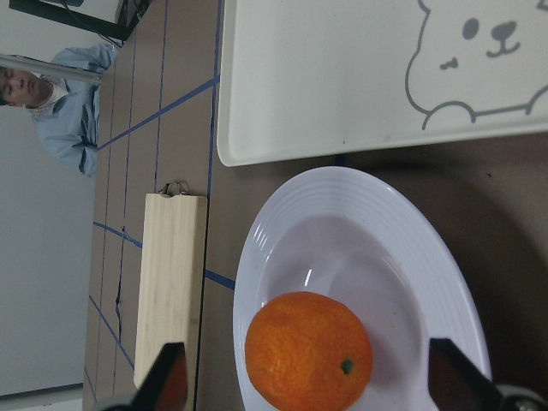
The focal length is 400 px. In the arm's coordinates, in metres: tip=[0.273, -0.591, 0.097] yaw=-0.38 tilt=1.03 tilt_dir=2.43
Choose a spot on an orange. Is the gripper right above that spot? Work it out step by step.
Orange: pixel (309, 357)
Where the gripper would land: (426, 335)
Offset right in the image ≈ -0.040 m
Offset up in the image ≈ -0.011 m
Image right, in the arm's axes = (cos(yaw), sin(yaw)) = (cos(-0.38), sin(-0.38)) = (0.929, -0.371)
Image up, in the arm's axes = (-sin(yaw), cos(yaw)) = (0.371, 0.929)
Move = offset right × image right + offset up × image up = -0.040 × (0.929, -0.371) + (-0.011) × (0.371, 0.929) = (-0.041, 0.005) m
New position = tip + move = (0.273, -0.591) + (-0.041, 0.005) = (0.232, -0.586) m
Distance to move = √((-0.041)² + 0.005²) = 0.041 m
Lined up (within 0.02 m)? 0.041 ≥ 0.02, so no
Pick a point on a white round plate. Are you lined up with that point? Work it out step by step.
White round plate: pixel (336, 235)
Where the gripper would land: (426, 335)
Offset right in the image ≈ -0.059 m
Offset up in the image ≈ 0.056 m
Image right, in the arm's axes = (cos(yaw), sin(yaw)) = (cos(-0.38), sin(-0.38)) = (0.929, -0.371)
Image up, in the arm's axes = (-sin(yaw), cos(yaw)) = (0.371, 0.929)
Move = offset right × image right + offset up × image up = -0.059 × (0.929, -0.371) + 0.056 × (0.371, 0.929) = (-0.034, 0.074) m
New position = tip + move = (0.273, -0.591) + (-0.034, 0.074) = (0.239, -0.517) m
Distance to move = √((-0.034)² + 0.074²) = 0.081 m
Lined up (within 0.02 m)? 0.081 ≥ 0.02, so no
